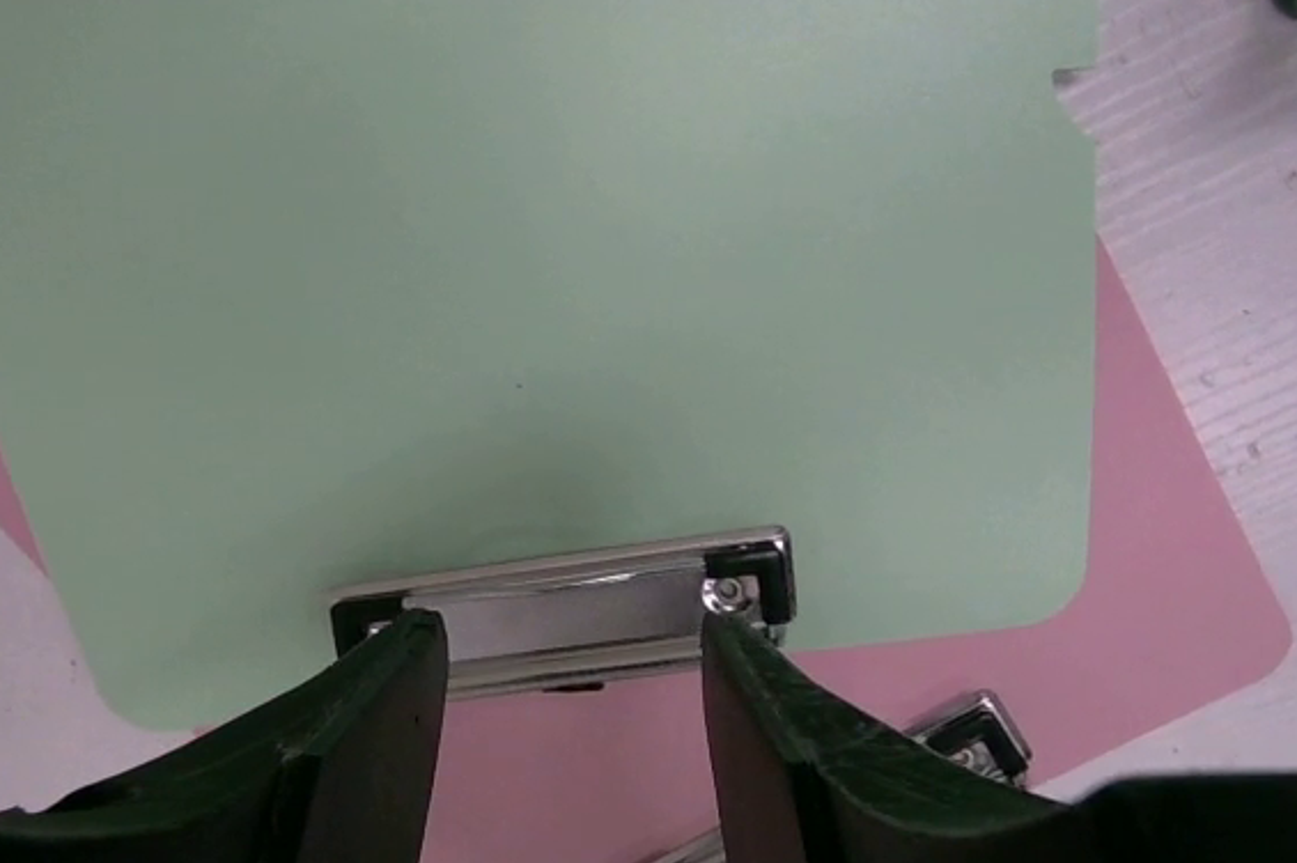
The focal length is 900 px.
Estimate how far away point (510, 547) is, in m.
0.189
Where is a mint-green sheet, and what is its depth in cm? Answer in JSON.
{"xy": [347, 276], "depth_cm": 17.1}
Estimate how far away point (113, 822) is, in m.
0.063
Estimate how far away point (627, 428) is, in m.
0.179
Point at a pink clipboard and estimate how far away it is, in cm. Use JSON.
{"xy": [561, 788], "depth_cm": 20.9}
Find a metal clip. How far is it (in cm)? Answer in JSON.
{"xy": [577, 620], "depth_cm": 19.4}
